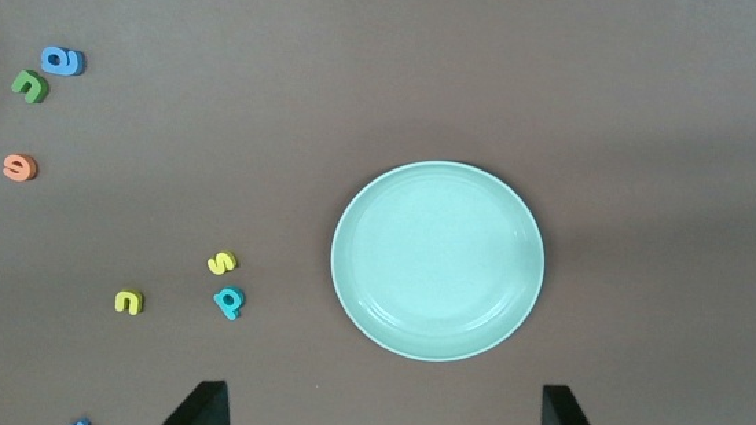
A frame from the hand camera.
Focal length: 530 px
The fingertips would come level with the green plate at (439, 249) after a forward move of 35.0 cm.
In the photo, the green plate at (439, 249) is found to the right of the gripper.
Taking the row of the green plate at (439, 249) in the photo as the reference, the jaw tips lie below it.
